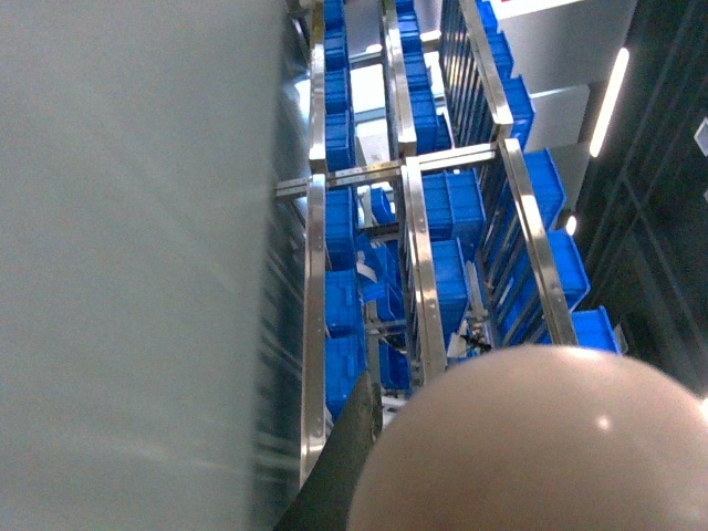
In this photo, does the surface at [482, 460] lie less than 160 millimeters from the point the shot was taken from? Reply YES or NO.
YES

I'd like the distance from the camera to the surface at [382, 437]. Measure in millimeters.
81 millimeters

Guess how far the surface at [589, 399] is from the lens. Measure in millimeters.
69 millimeters

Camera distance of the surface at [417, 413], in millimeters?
78 millimeters

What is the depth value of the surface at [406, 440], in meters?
0.075 meters

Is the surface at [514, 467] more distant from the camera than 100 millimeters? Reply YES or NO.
NO

